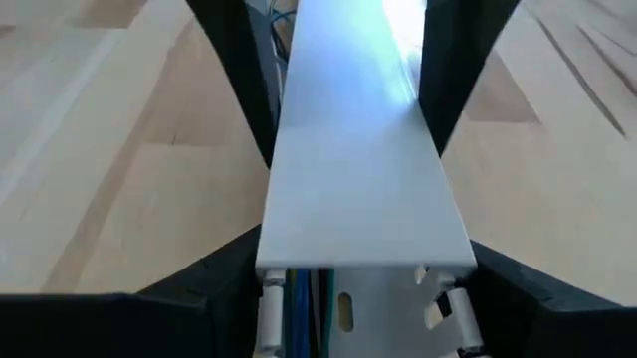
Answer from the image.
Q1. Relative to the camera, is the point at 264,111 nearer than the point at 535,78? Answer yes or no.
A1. Yes

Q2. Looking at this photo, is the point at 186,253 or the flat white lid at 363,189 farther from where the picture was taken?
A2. The point at 186,253, it's more distant.

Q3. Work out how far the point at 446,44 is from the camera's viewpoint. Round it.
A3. I'd say 9 cm.

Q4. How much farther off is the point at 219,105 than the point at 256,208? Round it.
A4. The point at 219,105 sits 4 cm further back.

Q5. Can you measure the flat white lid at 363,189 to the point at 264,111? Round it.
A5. About 4 cm apart.

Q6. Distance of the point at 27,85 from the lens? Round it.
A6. Depth: 19 cm.

